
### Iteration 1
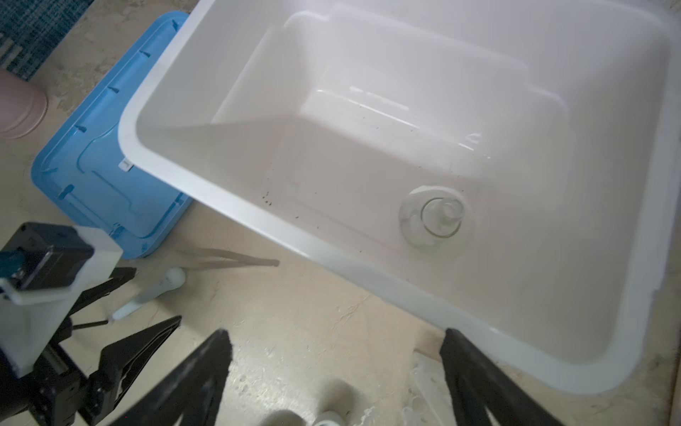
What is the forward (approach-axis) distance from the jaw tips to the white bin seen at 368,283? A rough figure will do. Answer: 4cm

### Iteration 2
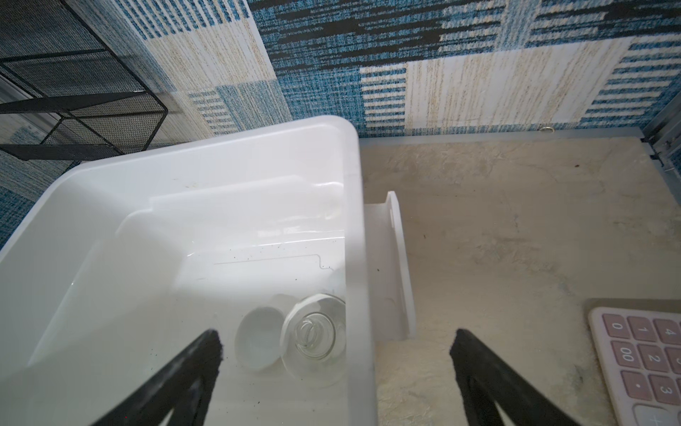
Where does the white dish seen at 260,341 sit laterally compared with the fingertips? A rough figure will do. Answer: 8cm left

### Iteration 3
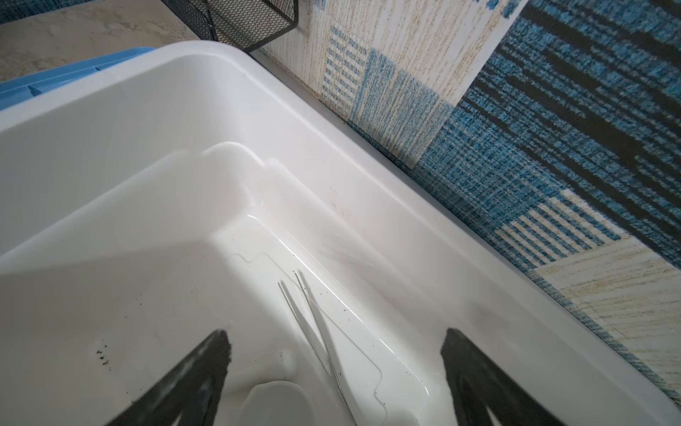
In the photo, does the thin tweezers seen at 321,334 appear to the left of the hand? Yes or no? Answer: Yes
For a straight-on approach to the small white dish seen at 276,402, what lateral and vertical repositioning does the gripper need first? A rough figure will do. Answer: 5cm left / 13cm down

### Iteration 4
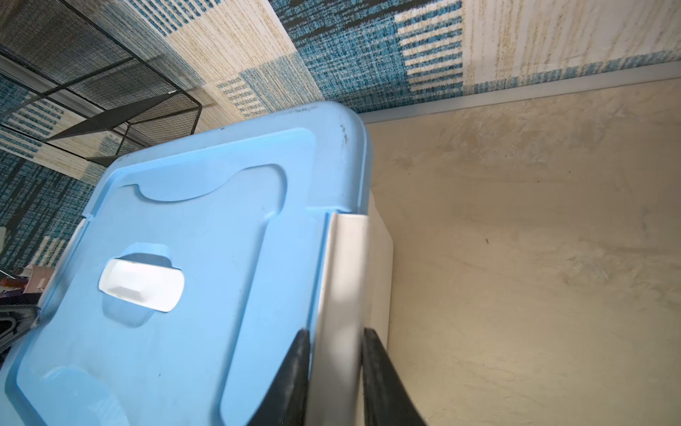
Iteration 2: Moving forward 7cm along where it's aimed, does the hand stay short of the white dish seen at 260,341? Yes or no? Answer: Yes
